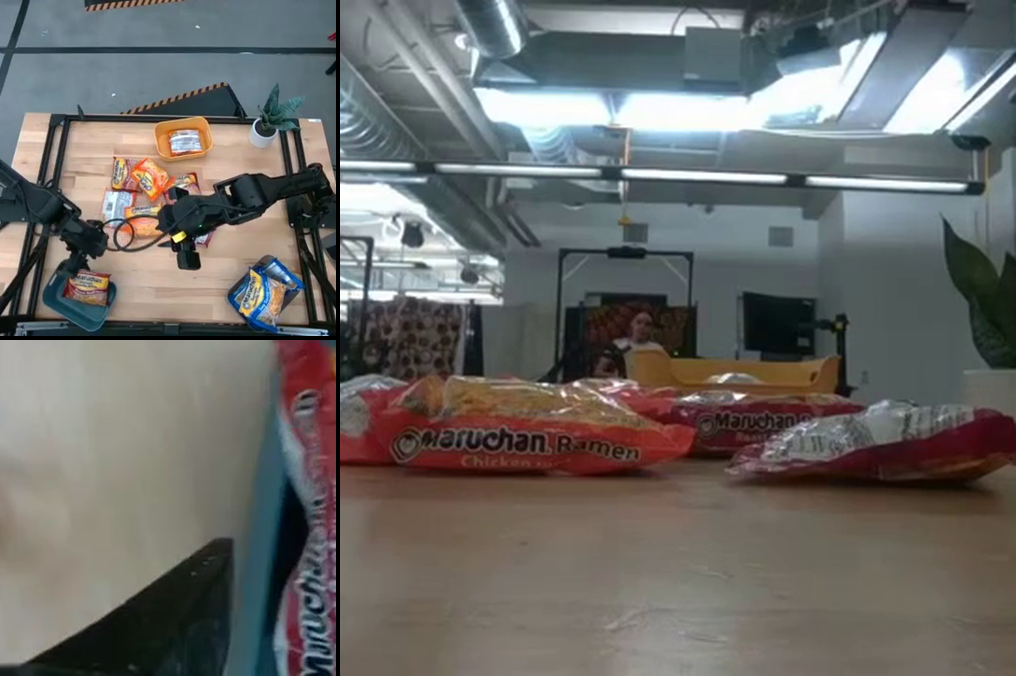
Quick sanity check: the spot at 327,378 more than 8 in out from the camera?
No.

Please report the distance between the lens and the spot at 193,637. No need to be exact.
About 3 in.

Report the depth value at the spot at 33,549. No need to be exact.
About 8 in.

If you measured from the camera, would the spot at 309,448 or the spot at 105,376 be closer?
The spot at 309,448.

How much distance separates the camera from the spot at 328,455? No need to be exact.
About 6 in.

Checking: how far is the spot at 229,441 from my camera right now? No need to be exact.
About 9 in.

